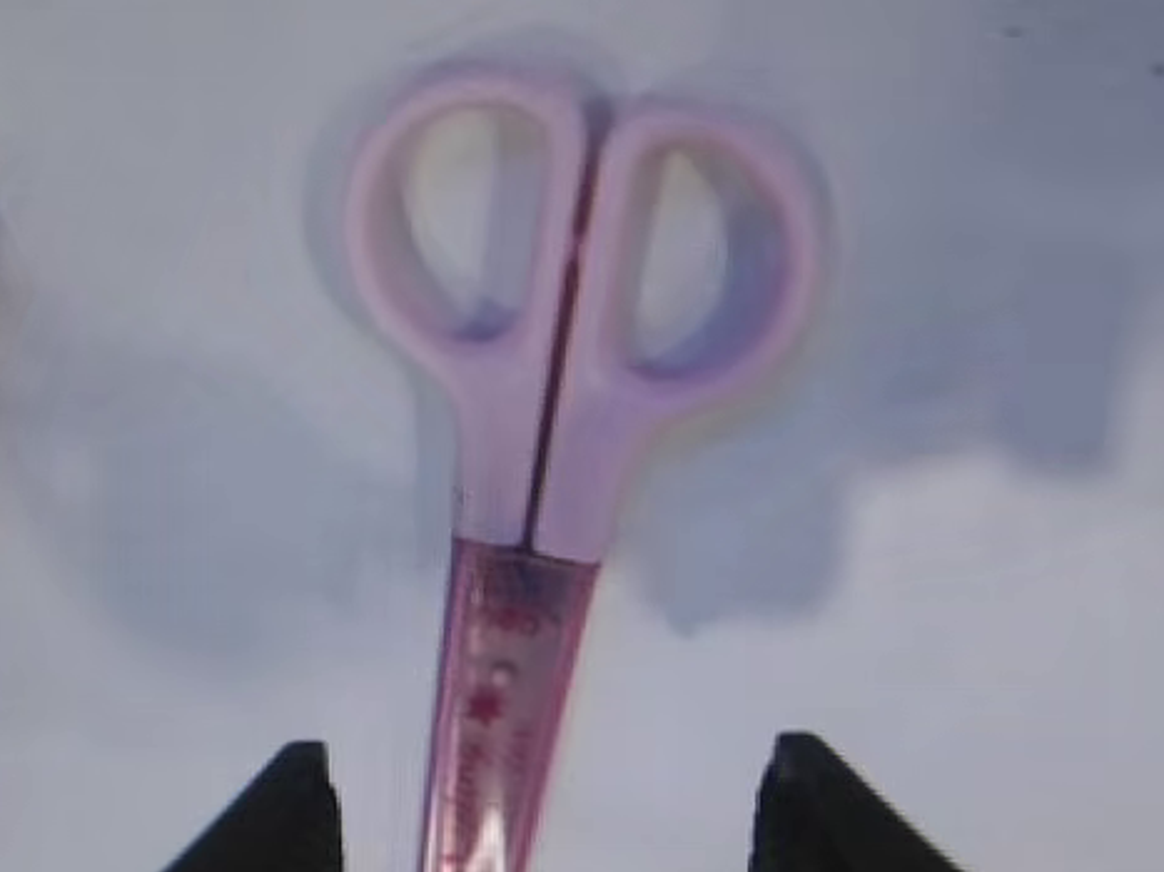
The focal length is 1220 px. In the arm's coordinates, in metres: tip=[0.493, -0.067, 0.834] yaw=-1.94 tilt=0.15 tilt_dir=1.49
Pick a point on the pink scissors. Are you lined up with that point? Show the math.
Pink scissors: at (559, 402)
Where the gripper would land: (573, 601)
Gap right in the image ~ -0.002 m
Gap up in the image ~ 0.025 m
Image right, in the arm's axes = (cos(yaw), sin(yaw)) = (cos(-1.94), sin(-1.94)) = (-0.361, -0.933)
Image up, in the arm's axes = (-sin(yaw), cos(yaw)) = (0.933, -0.361)
Move = gap right * image right + gap up * image up = -0.002 * (-0.361, -0.933) + 0.025 * (0.933, -0.361) = (0.024, -0.007) m
New position = tip + move = (0.493, -0.067) + (0.024, -0.007) = (0.517, -0.074) m
Length of the move = sqrt(0.024**2 + (-0.007)**2) = 0.025 m
Lined up (within 0.02 m)? 0.025 >= 0.02, so no
